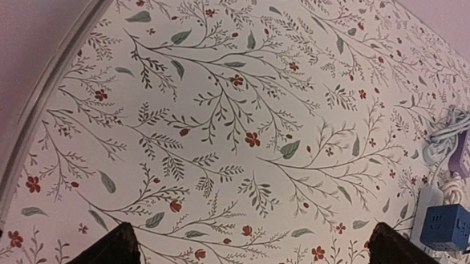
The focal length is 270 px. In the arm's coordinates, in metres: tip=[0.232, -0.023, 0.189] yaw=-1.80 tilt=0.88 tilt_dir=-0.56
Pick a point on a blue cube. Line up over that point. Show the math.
Blue cube: pixel (447, 227)
Going straight down, the gripper lands at: (186, 219)
Error right in the image ≈ 0.339 m
Error up in the image ≈ -0.041 m
Image right, in the arm's axes = (cos(yaw), sin(yaw)) = (cos(-1.80), sin(-1.80)) = (-0.227, -0.974)
Image up, in the arm's axes = (-sin(yaw), cos(yaw)) = (0.974, -0.227)
Move = error right · image right + error up · image up = 0.339 · (-0.227, -0.974) + (-0.041) · (0.974, -0.227) = (-0.117, -0.321) m
Target = tip + move = (0.232, -0.023) + (-0.117, -0.321) = (0.115, -0.344) m
Distance to move = √((-0.117)² + (-0.321)²) = 0.342 m
Lined up before the move (within 0.02 m)? 0.342 ≥ 0.02, so no
